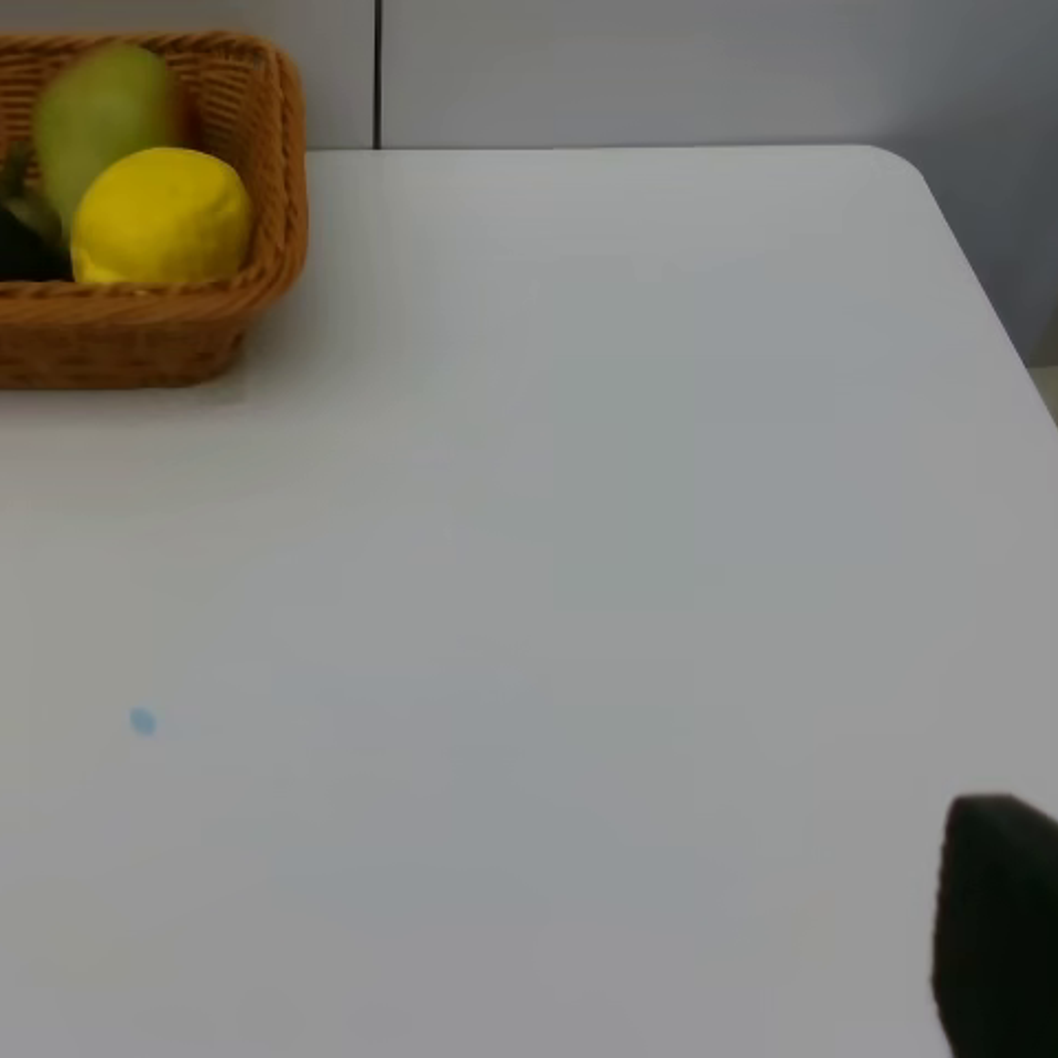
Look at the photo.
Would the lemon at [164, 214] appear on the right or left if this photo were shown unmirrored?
Left.
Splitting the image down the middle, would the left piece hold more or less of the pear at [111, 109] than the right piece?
More.
